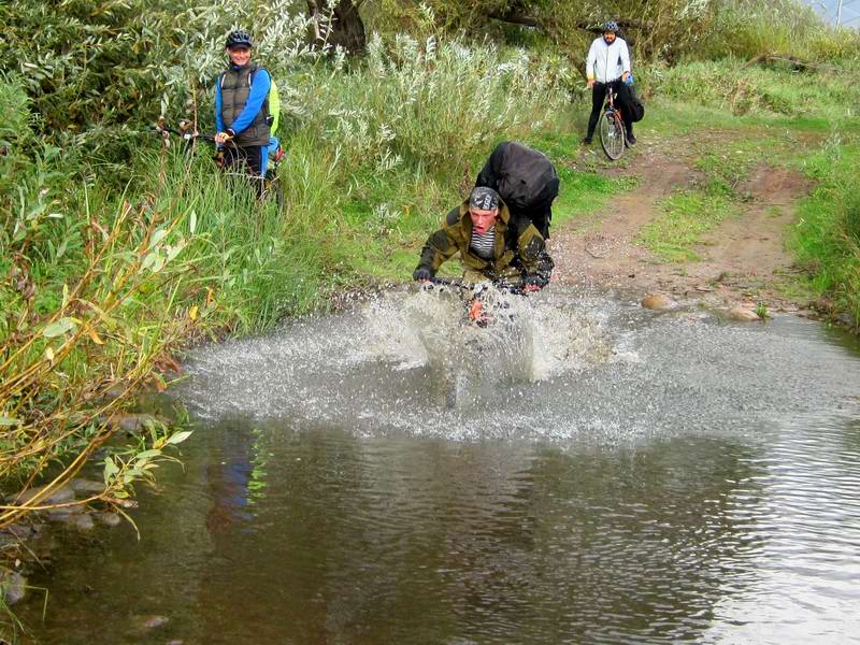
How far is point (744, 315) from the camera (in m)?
10.53
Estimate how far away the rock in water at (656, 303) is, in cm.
1088.3
